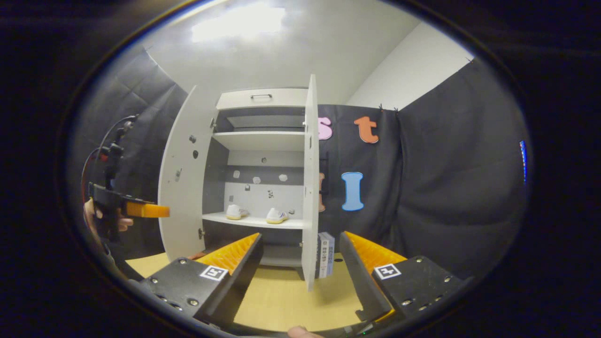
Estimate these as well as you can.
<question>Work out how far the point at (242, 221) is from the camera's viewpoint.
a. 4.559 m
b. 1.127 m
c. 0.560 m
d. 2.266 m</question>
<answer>c</answer>
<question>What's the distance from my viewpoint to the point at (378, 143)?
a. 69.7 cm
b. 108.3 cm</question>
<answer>b</answer>
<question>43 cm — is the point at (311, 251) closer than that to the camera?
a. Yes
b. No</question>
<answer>a</answer>
